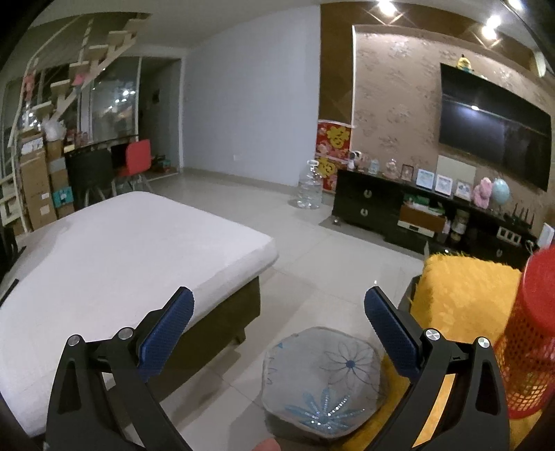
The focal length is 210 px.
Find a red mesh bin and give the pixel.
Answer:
[531, 347]

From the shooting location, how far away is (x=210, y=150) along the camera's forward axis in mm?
2819

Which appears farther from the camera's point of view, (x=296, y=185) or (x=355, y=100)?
(x=296, y=185)

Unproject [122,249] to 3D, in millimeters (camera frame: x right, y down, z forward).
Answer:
(-376, 45, 418)

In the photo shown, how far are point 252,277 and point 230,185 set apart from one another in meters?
2.21

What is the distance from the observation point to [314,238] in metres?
1.44

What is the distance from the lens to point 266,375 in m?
0.39

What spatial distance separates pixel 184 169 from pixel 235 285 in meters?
3.47

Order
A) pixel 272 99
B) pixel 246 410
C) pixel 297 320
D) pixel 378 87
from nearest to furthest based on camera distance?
pixel 246 410
pixel 297 320
pixel 378 87
pixel 272 99

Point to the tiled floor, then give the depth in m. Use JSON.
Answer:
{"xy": [312, 250], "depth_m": 1.309}

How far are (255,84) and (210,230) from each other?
2.26 meters

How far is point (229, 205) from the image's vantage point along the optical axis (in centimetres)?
195.7

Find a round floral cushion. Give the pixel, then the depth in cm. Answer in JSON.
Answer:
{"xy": [323, 378], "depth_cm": 38.1}

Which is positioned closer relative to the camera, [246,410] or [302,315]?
[246,410]

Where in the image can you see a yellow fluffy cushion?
(465, 295)

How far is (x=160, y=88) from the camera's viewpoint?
2992 mm

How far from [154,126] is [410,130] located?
434.9 cm

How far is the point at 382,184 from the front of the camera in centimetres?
132.3

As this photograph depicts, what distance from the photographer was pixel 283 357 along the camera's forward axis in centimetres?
43.4

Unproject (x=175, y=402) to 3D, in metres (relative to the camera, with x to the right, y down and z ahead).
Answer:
(-0.313, 0.522, 0.440)

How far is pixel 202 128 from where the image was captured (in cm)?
276.7

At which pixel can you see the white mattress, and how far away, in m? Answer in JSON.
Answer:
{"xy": [121, 250], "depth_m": 0.418}
